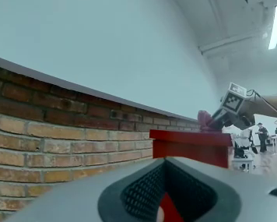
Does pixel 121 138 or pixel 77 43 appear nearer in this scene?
pixel 77 43

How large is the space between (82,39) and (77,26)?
0.06 metres

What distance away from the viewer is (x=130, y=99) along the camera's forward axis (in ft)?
1.93

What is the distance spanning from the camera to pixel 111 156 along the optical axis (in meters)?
0.61

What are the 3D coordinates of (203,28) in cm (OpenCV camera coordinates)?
(111.4, -149.8, 159.0)

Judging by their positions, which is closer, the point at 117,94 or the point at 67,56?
the point at 67,56

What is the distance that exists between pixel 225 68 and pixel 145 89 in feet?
9.89

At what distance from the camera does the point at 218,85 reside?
2619mm

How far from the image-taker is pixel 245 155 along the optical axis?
131.7cm

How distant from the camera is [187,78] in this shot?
1.16 m

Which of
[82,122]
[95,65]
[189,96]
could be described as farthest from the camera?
[189,96]

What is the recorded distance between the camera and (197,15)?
55.08 inches

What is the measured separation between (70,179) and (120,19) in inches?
32.10

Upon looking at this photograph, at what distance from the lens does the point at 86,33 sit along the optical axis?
42.6 centimetres

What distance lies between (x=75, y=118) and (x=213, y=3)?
218.5 centimetres

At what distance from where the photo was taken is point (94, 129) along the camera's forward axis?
0.57 metres

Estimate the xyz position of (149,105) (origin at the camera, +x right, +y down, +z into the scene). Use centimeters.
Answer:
(6.4, -3.1, 68.2)
